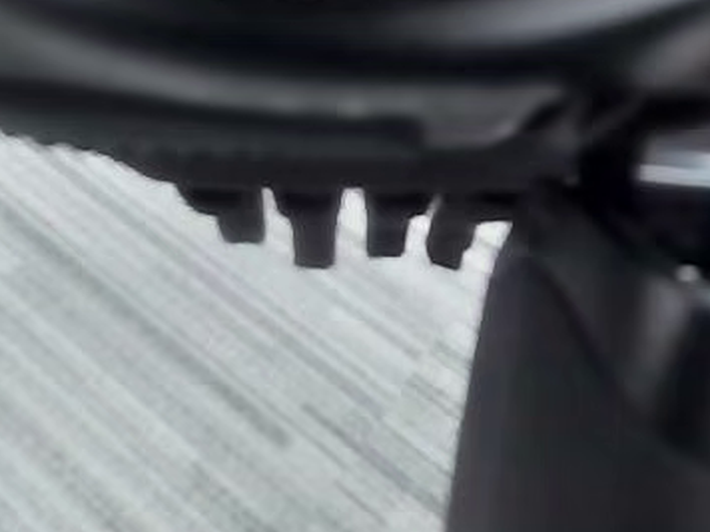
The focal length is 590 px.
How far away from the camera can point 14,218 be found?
0.517m

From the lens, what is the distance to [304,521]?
1.447 ft

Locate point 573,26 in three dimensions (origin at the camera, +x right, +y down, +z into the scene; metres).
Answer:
(0.016, -0.018, 0.044)

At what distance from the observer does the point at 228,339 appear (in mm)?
493

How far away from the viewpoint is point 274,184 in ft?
0.202

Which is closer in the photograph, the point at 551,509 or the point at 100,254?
the point at 551,509

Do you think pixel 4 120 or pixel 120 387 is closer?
pixel 4 120

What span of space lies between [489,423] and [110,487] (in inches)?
17.48

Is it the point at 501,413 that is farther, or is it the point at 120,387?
the point at 120,387

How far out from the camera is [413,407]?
0.490 meters

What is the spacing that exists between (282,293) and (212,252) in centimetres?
7.4

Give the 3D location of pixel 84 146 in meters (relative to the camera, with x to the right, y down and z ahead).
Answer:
(-0.024, -0.011, 0.053)

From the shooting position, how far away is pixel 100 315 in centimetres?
48.8

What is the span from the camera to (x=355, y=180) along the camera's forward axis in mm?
59

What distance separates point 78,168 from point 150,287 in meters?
0.140

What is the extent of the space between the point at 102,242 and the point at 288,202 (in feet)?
1.392

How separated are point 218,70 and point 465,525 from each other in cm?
5.5

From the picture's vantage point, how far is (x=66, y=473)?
0.435 metres

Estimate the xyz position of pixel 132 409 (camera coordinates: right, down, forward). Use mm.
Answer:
(-170, 111, 460)

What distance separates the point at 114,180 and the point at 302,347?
234 millimetres

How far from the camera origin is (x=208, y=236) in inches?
20.99
